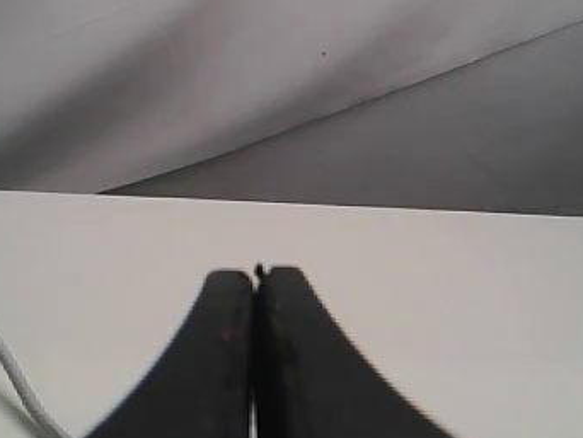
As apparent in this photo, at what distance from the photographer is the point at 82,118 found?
0.87 metres

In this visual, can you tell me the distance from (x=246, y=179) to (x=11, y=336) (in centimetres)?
50.9

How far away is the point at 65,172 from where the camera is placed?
2.959 feet

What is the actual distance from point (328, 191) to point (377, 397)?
93.2 centimetres

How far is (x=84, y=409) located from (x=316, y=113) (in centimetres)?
56.0

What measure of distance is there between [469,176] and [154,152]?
0.40 m

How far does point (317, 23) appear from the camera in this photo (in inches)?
35.01

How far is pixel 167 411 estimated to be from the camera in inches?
3.13

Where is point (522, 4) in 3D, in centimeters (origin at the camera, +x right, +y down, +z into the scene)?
(26.0, -24.3, 94.7)

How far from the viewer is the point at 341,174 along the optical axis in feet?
3.30

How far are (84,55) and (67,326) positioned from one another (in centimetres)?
40.5

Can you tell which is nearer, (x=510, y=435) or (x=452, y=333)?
(x=510, y=435)

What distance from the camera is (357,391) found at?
0.09 meters

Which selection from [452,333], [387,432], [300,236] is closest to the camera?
[387,432]

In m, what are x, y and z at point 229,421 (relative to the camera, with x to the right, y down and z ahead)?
(-0.006, 0.018, 0.078)

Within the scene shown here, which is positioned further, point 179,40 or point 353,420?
point 179,40

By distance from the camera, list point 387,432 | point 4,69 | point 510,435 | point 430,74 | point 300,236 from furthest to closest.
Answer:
point 430,74, point 4,69, point 300,236, point 510,435, point 387,432

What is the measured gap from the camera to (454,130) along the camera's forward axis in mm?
1015

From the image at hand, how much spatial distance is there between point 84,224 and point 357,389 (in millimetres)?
571

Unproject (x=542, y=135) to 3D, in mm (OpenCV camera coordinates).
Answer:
(308, -104, 1048)

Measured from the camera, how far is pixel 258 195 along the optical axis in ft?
3.25

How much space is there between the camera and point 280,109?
92.8cm

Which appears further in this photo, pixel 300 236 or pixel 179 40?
pixel 179 40
